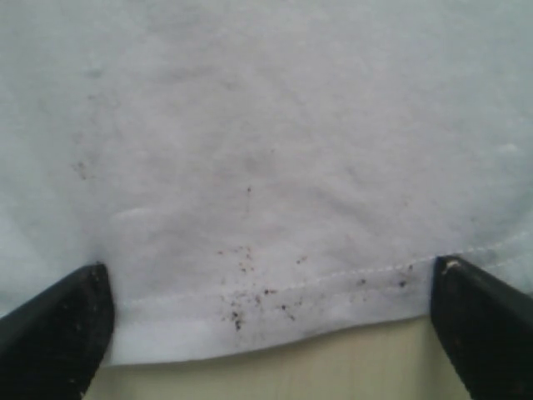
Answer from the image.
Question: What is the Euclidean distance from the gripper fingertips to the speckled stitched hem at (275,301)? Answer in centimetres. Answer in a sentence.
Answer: The distance separating the speckled stitched hem at (275,301) from the fingertips is 0.6 cm.

